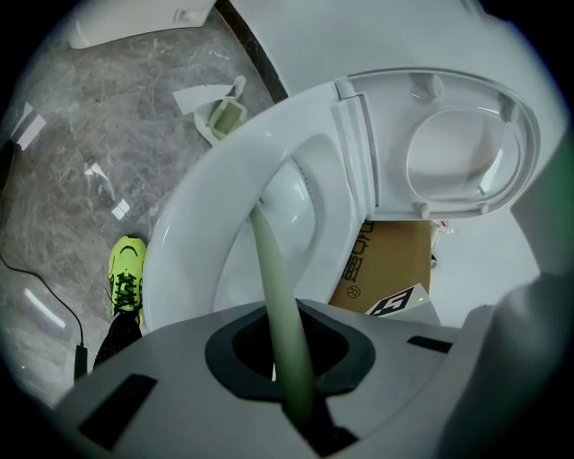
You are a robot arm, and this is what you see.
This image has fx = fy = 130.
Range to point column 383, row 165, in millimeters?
282 millimeters.
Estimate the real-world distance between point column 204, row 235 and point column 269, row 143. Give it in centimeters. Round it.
10 centimeters.
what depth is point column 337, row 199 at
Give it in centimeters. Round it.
34 centimeters.
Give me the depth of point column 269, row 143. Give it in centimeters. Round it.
11 centimeters.
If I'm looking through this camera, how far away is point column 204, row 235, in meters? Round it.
0.09 meters.
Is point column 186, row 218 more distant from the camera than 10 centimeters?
Nope.
